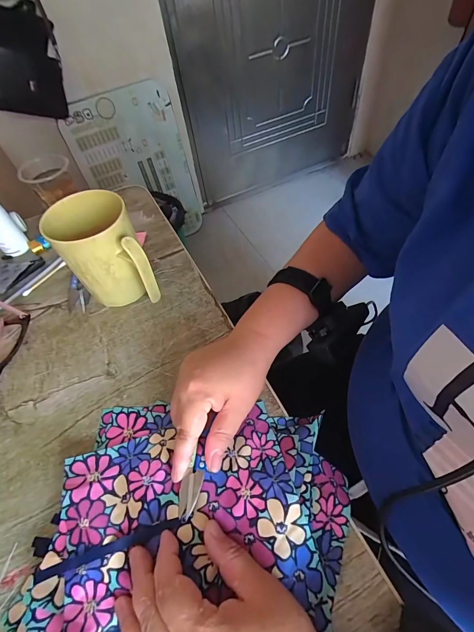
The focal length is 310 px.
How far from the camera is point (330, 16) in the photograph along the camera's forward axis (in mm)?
1493

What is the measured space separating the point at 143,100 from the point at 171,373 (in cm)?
114.9

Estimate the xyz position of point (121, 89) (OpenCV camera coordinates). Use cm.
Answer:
(-37.9, -74.2, 107.0)

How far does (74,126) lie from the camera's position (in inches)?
41.17

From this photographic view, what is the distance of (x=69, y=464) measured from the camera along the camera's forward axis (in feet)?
0.87

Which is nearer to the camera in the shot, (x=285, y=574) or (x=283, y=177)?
(x=285, y=574)

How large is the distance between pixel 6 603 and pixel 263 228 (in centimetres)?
149.8

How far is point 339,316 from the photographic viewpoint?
0.32m

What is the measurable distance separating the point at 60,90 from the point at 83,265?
0.96 m

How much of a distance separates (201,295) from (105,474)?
210 mm

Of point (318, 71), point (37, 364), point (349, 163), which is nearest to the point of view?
point (37, 364)

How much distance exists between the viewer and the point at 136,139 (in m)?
1.17

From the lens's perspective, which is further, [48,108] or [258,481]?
[48,108]

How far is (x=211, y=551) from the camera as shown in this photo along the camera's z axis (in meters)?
0.21

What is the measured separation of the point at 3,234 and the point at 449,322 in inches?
20.07

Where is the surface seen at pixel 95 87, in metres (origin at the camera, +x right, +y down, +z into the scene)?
(-0.459, -0.735, 1.053)

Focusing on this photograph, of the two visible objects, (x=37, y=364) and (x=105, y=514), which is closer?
(x=105, y=514)

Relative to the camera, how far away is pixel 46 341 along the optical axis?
0.36 metres

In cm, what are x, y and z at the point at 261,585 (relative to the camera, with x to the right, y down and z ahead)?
(1.6, 17.4, 19.4)

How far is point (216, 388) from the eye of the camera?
0.824ft

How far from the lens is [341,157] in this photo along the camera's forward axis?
184.2cm

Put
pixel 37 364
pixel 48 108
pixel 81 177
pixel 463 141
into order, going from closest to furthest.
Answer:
pixel 463 141, pixel 37 364, pixel 48 108, pixel 81 177

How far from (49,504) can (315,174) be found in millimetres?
1852
